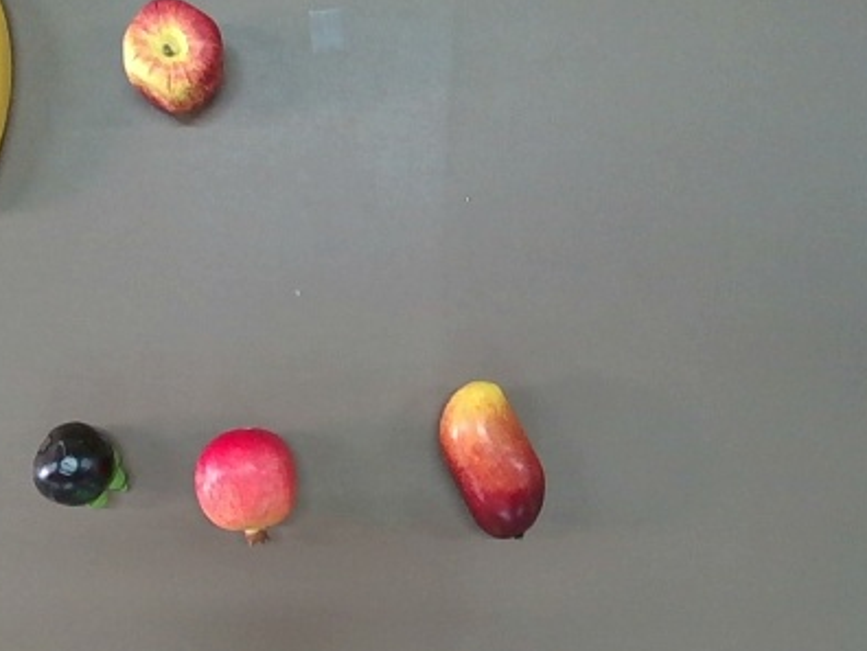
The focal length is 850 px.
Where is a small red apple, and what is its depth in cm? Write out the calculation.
Pixel: (174, 51)
Opposite edges: (132, 23), (218, 87)
Size in the image = √((218 - 132)² + (87 - 23)²) = 107 px
True size ≈ 7.0 cm
Distance from the camera = focal length · true size / size in the image = 850 · 7.0 / 107 = 55.6 cm
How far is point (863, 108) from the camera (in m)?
0.626
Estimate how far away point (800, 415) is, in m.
0.664
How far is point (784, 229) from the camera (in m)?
0.641
